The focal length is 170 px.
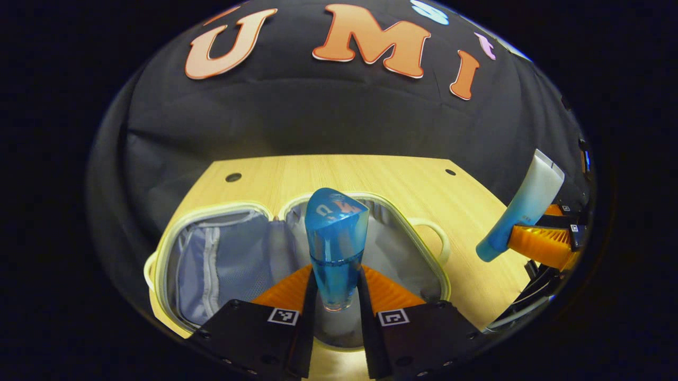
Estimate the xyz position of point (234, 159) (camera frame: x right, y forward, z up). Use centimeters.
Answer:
(-41.0, 56.2, 15.4)

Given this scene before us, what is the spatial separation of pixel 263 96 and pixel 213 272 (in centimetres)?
53.0

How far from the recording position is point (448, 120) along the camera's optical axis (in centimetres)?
58.3

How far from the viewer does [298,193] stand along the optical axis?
18.57 inches

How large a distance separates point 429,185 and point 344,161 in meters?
0.347

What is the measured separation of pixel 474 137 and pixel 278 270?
3.533 ft

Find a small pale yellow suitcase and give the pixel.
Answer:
[164,241]

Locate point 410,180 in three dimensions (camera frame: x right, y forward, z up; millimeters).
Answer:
(262, 582, 56)

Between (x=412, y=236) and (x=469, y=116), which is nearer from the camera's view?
(x=412, y=236)

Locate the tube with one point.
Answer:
[521, 208]

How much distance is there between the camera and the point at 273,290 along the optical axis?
0.091 m

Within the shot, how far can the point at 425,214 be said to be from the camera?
1.437 feet

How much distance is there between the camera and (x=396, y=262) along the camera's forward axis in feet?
0.932

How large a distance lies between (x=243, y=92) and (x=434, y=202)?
0.722 m

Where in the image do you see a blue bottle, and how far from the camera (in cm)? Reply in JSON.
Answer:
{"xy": [336, 238], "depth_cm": 8.9}

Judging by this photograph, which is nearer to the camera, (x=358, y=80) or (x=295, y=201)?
(x=295, y=201)

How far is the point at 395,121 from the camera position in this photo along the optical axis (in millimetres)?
574

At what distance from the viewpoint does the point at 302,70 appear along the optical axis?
1.193 feet

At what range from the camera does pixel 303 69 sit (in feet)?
1.188

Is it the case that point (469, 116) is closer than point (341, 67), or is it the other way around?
point (341, 67)
